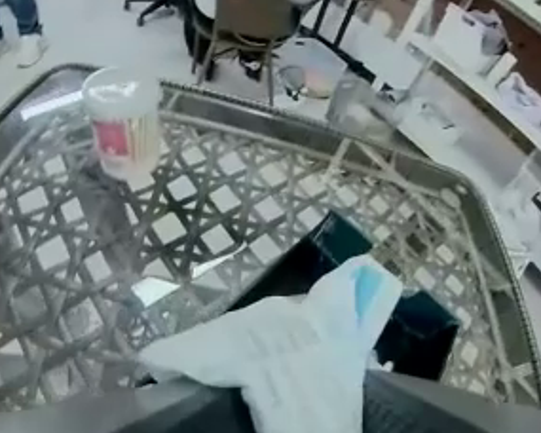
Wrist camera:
Query: Tell me how far into the scene the box near x=424, y=331 sits, measured from the camera. In cm, please. Return JSON.
Result: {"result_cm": 19.9}
Query: Tell me how far into the scene the spot at pixel x=63, y=202 sits, measured from the camera. In cm, please. Return JSON.
Result: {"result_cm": 22.4}
Query: Tell me how far into the scene the spot at pixel x=473, y=59 sits, measured from the camera. In cm, please. Return JSON.
Result: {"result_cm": 99.6}
